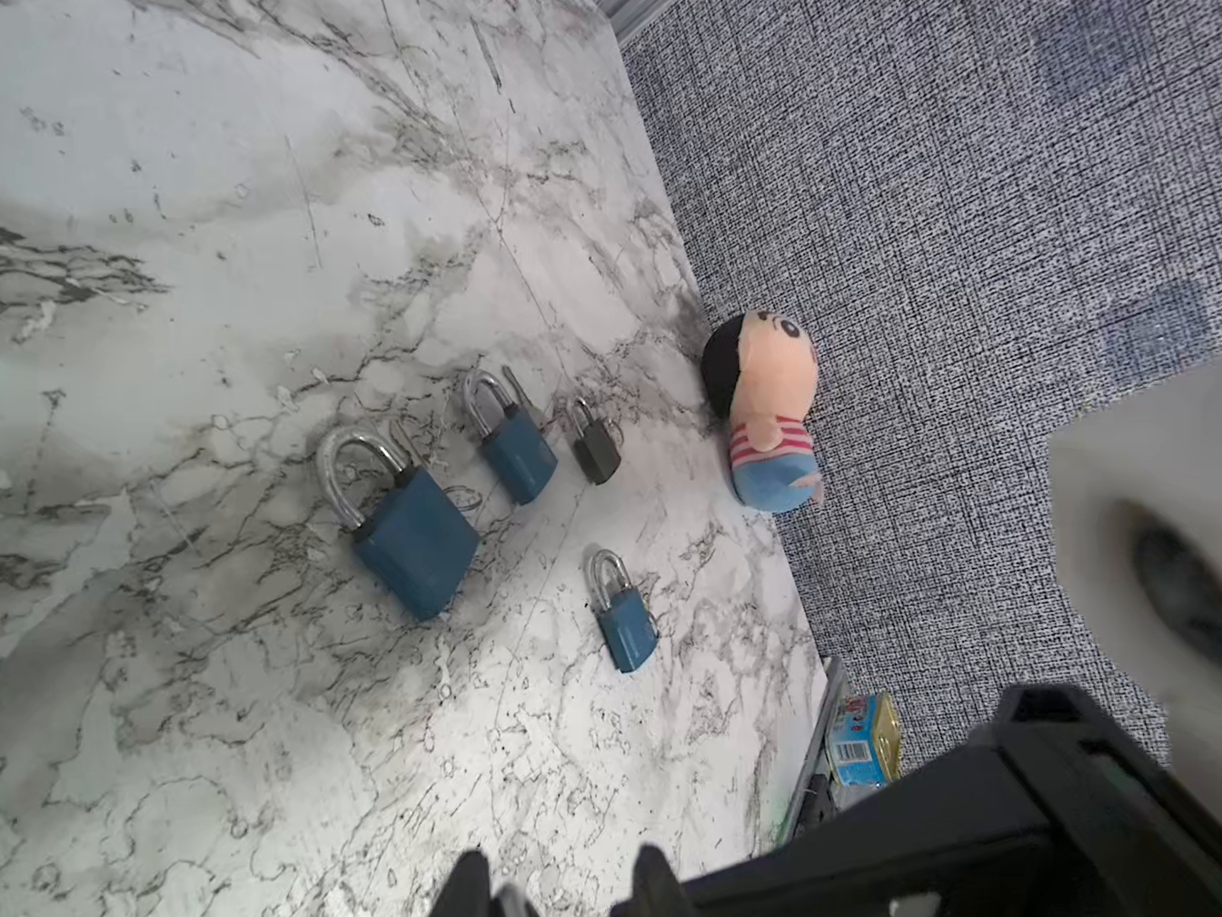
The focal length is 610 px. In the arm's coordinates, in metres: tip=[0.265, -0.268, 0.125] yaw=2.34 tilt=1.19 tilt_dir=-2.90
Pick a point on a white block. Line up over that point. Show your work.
White block: pixel (1217, 580)
Where the gripper would land: (554, 886)
Offset right in the picture ≈ 0.002 m
Offset up in the picture ≈ 0.026 m
Picture right, in the arm's axes = (cos(yaw), sin(yaw)) = (cos(2.34), sin(2.34)) = (-0.696, 0.718)
Picture up, in the arm's axes = (-sin(yaw), cos(yaw)) = (-0.718, -0.696)
Move = offset right × picture right + offset up × picture up = 0.002 × (-0.696, 0.718) + 0.026 × (-0.718, -0.696) = (-0.020, -0.017) m
Goal = tip + move = (0.265, -0.268) + (-0.020, -0.017) = (0.245, -0.285) m
Distance to move = √((-0.020)² + (-0.017)²) = 0.026 m
Lined up before moving (within 0.02 m)? 0.026 ≥ 0.02, so no
